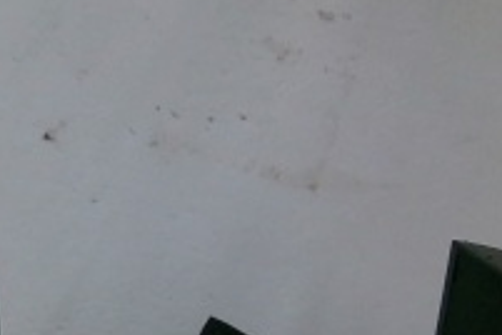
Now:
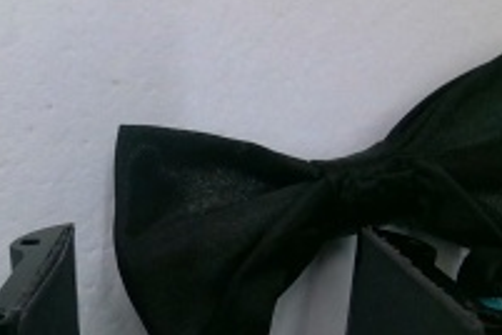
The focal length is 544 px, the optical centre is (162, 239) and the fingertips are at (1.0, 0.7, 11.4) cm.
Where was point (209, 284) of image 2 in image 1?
out of view
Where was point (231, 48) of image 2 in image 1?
[284, 297]
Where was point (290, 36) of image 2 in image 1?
[322, 300]
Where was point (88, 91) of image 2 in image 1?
[194, 298]
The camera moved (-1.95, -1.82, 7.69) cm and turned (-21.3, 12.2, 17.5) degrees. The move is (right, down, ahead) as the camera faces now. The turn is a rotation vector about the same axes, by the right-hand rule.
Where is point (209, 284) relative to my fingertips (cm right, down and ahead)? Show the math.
Same point in image 1: out of view, so can't triangulate
Estimated depth ≈ 9.5 cm
Right of the camera = (x - centre x) · depth / focal length = (209 - 162) · 9.5 / 544 = 0.8 cm
Down from the camera = (y - centre y) · depth / focal length = (284 - 239) · 9.5 / 544 = 0.8 cm
From the fingertips = (right, down, depth) - fingertips = (0.8, 0.8, 9.5) - (1.0, 0.7, 11.4) = (-0.2, 0.1, -1.9) cm
Between the fingers? yes
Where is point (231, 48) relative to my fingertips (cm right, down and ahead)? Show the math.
Same point in image 1: (284, 297)
Lens distortion: small
With the camera's turn undone = (284, 297) rotated by (21.3, -12.2, -17.5) degrees = (149, 72)
Parallax in x = 149 - 231 = -82 px
Pixels from centre = 149 - 162 = -13 px
Depth = (focal length · move right - pixels from centre · move ahead) / parallax = (544 · (-1.95) - (-13) · 7.69) / (-82) = (-1060.8 - (-99.97)) / (-82) = -960.83 / (-82) = 11.7 cm
Right of the camera = (x - centre x) · depth / focal length = (231 - 162) · 11.7 / 544 = 1.5 cm
Down from the camera = (y - centre y) · depth / focal length = (48 - 239) · 11.7 / 544 = -4.1 cm
From the fingertips = (right, down, depth) - fingertips = (1.5, -4.1, 11.7) - (1.0, 0.7, 11.4) = (0.5, -4.8, 0.3) cm
Between the fingers? no
